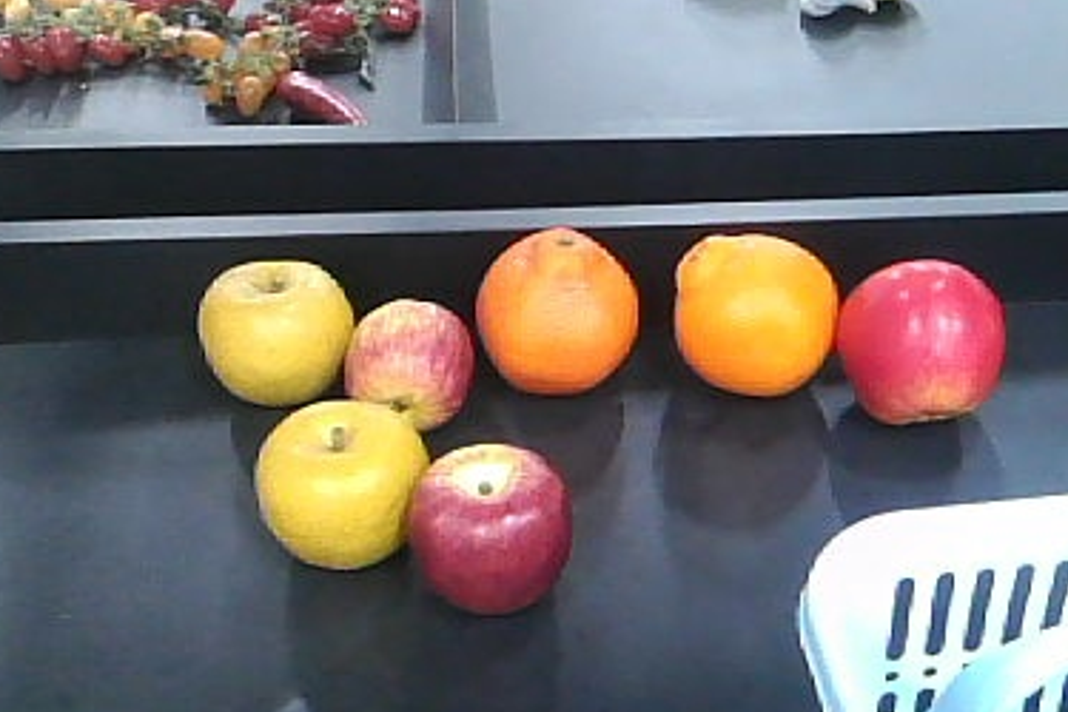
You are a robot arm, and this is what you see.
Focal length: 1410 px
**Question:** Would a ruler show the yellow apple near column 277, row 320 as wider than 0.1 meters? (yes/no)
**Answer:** no

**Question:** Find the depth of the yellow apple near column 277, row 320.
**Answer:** about 748 millimeters

